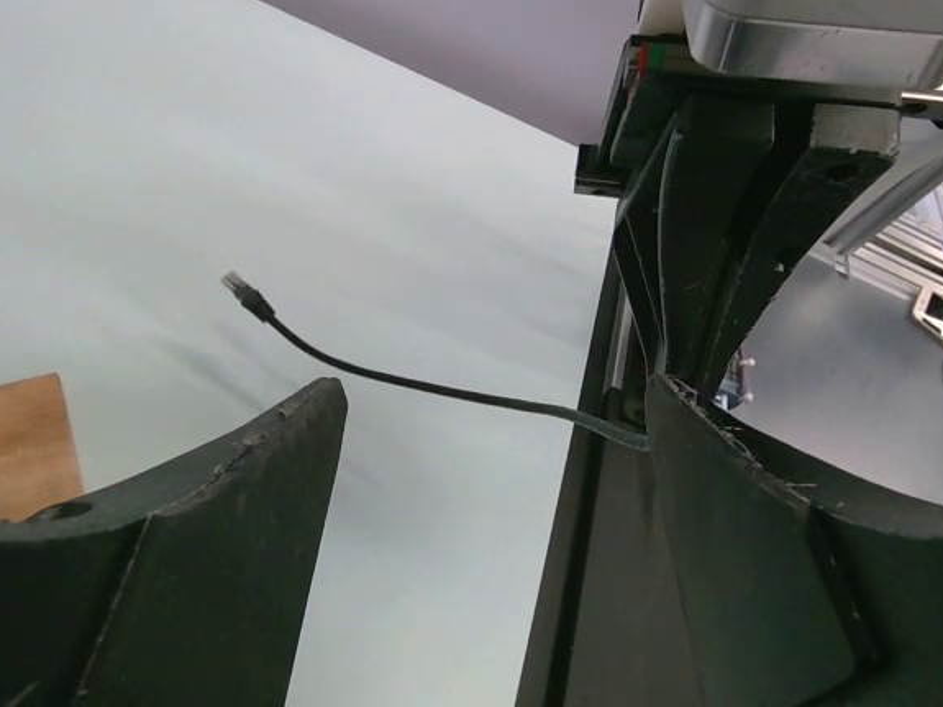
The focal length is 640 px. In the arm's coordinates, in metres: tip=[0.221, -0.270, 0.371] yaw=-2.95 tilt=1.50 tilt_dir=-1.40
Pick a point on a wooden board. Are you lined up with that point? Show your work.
Wooden board: at (23, 453)
Where the gripper would land, going straight down: (335, 632)
Gap right in the image ~ -0.218 m
Gap up in the image ~ 0.096 m
Image right, in the arm's axes = (cos(yaw), sin(yaw)) = (cos(-2.95), sin(-2.95)) = (-0.982, -0.190)
Image up, in the arm's axes = (-sin(yaw), cos(yaw)) = (0.190, -0.982)
Move = gap right * image right + gap up * image up = -0.218 * (-0.982, -0.190) + 0.096 * (0.190, -0.982) = (0.232, -0.053) m
Goal = tip + move = (0.221, -0.270) + (0.232, -0.053) = (0.453, -0.323) m
Distance to move = sqrt(0.232**2 + (-0.053)**2) = 0.238 m
Lined up (within 0.02 m)? 0.238 >= 0.02, so no
